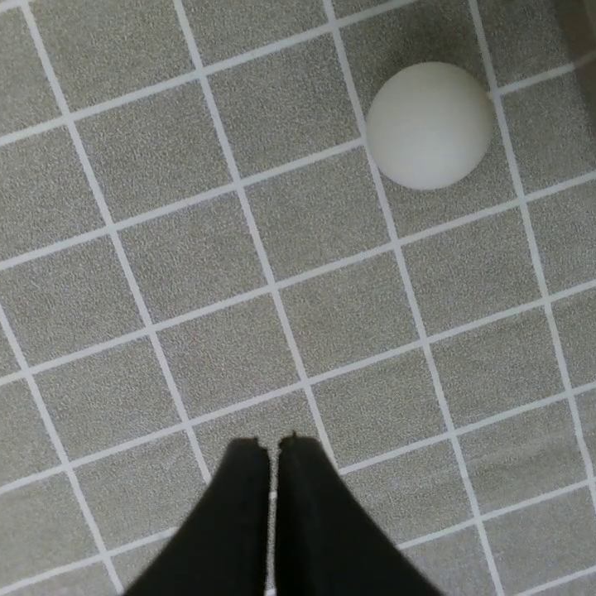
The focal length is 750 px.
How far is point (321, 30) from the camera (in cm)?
25.5
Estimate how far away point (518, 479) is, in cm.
29.6
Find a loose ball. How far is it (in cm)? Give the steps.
Position in the image: (430, 123)
Edge pixels: (383, 172), (476, 79)
Size in pixels = √((476 - 383)² + (172 - 79)²) = 132 px
Actual size ≈ 4.0 cm
Distance from the camera = focal length · actual size / size in pixels = 750 · 4.0 / 132 = 22.7 cm
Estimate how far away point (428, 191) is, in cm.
26.9
